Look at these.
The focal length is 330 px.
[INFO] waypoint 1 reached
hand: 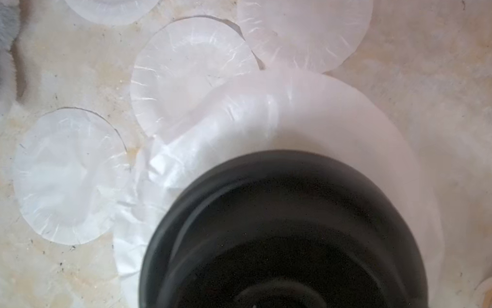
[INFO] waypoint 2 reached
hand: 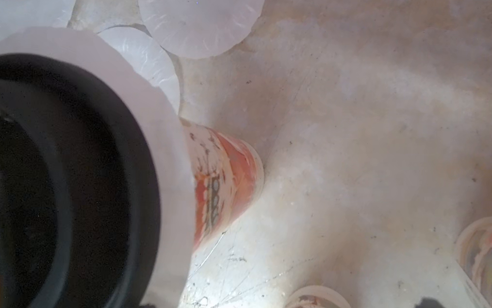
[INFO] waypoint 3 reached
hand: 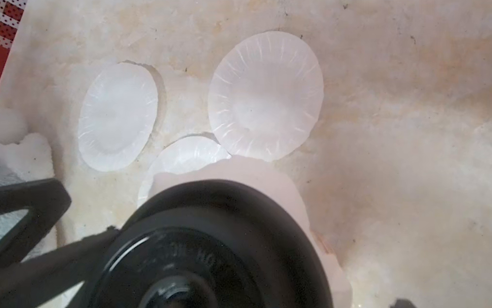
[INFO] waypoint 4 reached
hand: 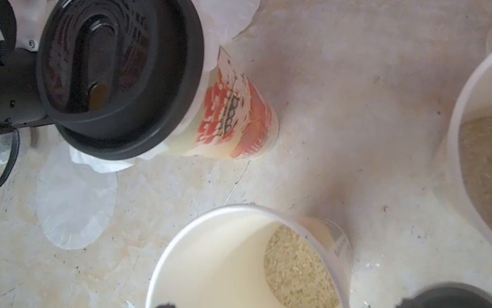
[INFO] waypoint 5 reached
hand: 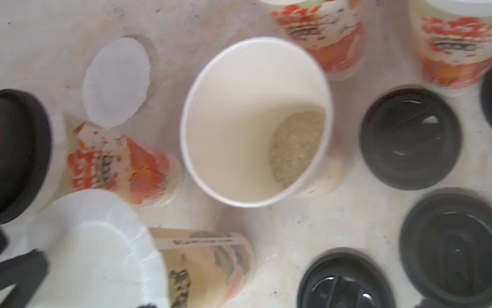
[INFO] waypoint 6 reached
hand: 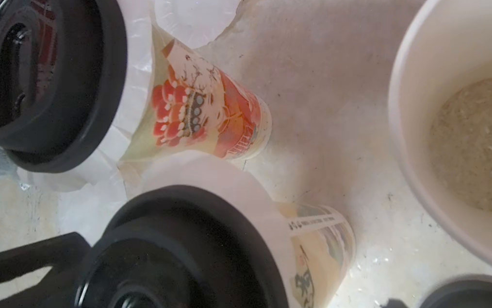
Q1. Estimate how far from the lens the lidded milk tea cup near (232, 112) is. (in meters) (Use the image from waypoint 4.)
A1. The lidded milk tea cup near (232, 112) sits about 0.210 metres away.

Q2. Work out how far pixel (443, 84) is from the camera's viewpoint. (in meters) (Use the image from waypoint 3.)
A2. Approximately 0.241 metres.

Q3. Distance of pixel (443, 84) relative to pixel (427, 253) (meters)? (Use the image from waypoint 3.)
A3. ~0.123 metres

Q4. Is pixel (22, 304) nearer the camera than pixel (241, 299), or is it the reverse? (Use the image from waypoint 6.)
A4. The closer one is pixel (241, 299).

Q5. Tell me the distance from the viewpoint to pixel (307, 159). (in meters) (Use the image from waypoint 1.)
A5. 0.095 metres.

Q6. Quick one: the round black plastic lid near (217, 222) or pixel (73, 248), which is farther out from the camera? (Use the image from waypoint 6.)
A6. Farther: pixel (73, 248)

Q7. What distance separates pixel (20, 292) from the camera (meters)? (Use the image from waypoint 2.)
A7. Roughly 0.088 metres from the viewpoint.

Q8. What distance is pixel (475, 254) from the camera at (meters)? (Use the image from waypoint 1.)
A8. 0.260 metres or so.

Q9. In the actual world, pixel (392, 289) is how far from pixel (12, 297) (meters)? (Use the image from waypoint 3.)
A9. ~0.231 metres

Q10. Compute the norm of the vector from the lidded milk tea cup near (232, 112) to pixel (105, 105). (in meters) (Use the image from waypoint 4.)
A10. Just about 0.081 metres.

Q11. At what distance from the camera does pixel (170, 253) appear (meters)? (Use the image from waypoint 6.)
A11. Close to 0.101 metres.

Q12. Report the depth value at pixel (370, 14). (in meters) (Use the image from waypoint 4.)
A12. It's 0.295 metres away.

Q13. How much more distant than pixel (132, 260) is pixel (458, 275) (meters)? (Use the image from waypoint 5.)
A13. It's 0.056 metres deeper.

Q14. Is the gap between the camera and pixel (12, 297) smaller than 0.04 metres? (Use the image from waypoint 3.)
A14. Nope.

